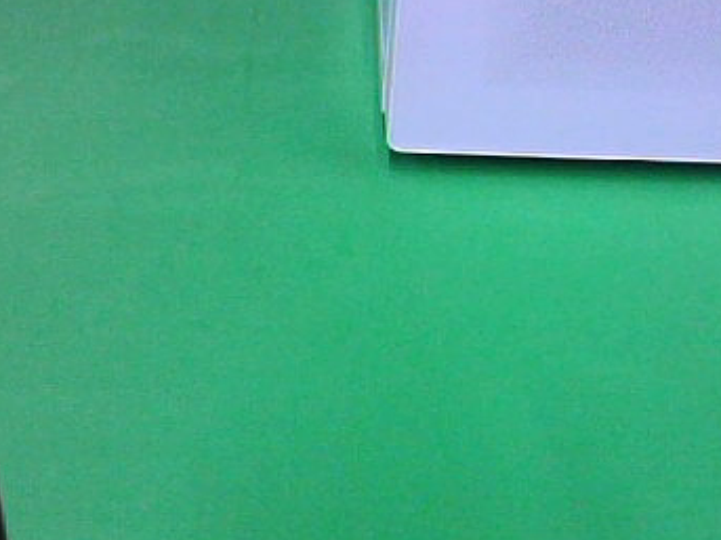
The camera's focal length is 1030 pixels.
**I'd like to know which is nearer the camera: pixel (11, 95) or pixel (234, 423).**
pixel (234, 423)

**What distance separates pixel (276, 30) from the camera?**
0.580 m

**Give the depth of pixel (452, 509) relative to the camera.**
0.377 m

